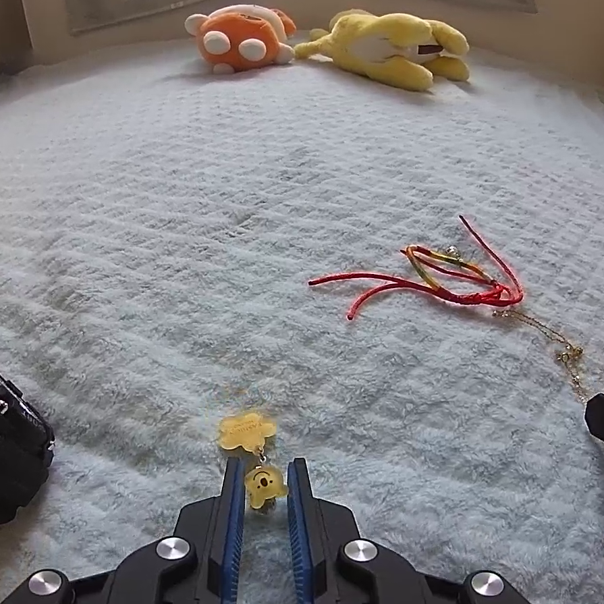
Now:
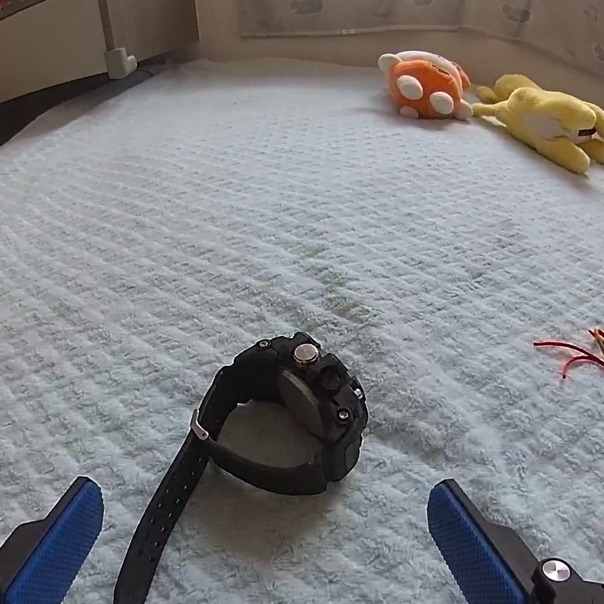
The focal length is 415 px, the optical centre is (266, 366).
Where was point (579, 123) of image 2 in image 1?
[413, 38]
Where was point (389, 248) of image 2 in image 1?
[136, 216]
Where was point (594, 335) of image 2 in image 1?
[409, 255]
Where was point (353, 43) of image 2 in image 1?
[183, 16]
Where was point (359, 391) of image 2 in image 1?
[3, 403]
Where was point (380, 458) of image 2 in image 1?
[82, 470]
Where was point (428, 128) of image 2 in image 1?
[238, 79]
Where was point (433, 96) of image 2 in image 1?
[242, 45]
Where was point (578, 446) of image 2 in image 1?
[375, 410]
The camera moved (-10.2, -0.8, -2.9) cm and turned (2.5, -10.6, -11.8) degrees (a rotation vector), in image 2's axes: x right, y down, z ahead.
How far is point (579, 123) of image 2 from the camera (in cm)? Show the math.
Match in image 1: (413, 38)
Lens distortion: too large to triangulate
Depth ≈ 36.8 cm
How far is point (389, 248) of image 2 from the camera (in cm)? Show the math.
Match in image 1: (136, 216)
Lens distortion: too large to triangulate
Depth ≈ 27.6 cm
